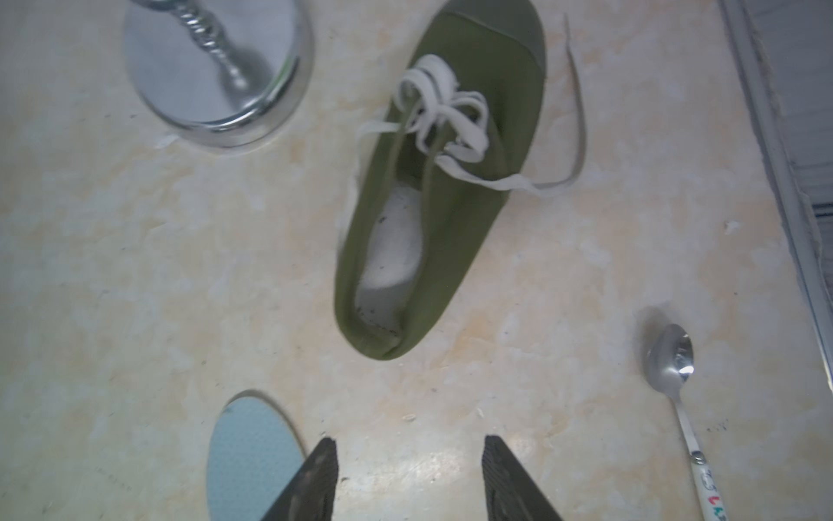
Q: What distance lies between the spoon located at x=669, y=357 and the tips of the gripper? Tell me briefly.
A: It measures 0.221 meters.
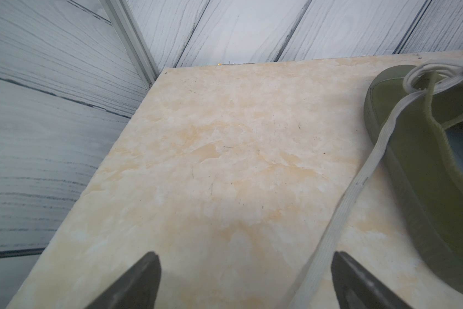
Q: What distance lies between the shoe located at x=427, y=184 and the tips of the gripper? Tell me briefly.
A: It measures 0.168 meters.
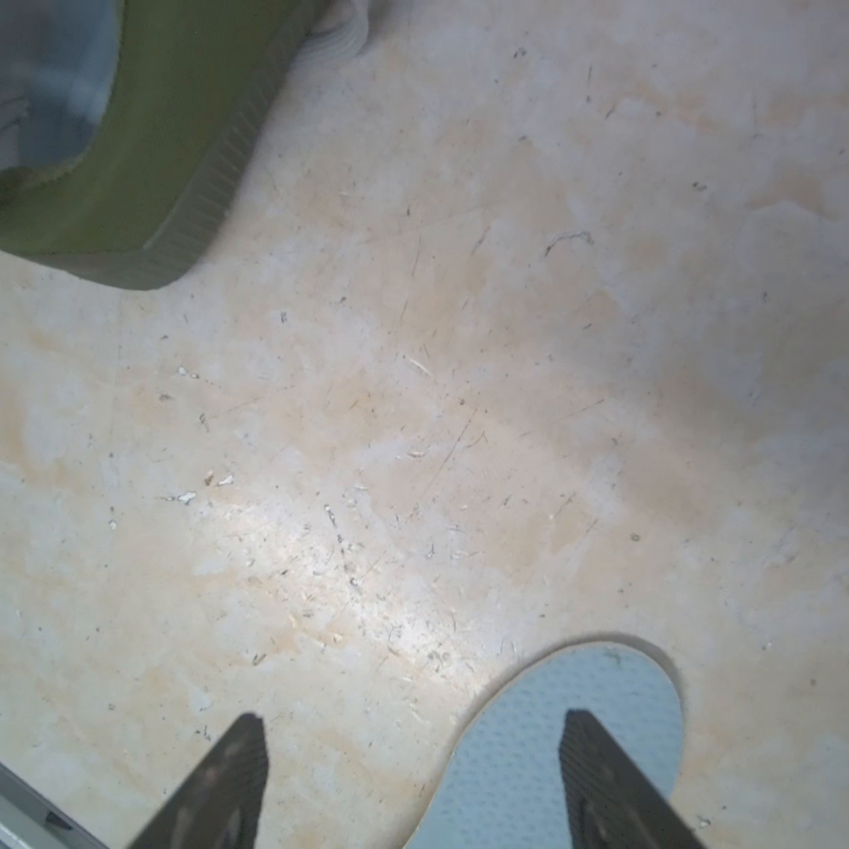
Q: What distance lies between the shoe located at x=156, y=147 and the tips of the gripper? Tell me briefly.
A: It measures 0.167 meters.
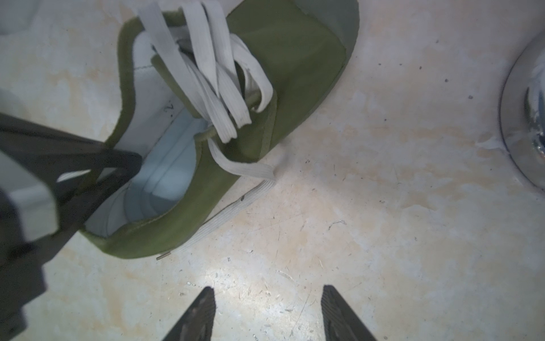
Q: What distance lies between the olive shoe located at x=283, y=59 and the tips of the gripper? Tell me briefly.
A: It measures 0.136 meters.
